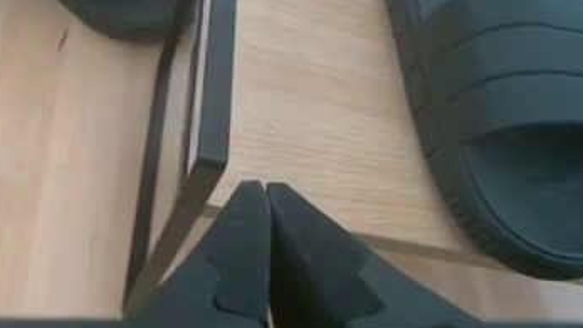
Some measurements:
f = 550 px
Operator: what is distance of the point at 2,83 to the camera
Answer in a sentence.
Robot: The camera is 13.8 in from the point at 2,83.
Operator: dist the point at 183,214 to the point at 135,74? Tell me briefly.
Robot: Straight line: 8.9 in.
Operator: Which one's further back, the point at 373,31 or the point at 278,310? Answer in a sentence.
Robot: The point at 373,31 is deeper.
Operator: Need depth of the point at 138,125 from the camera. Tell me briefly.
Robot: 14.9 in.
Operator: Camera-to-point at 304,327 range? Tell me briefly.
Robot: Approximately 3.1 in.
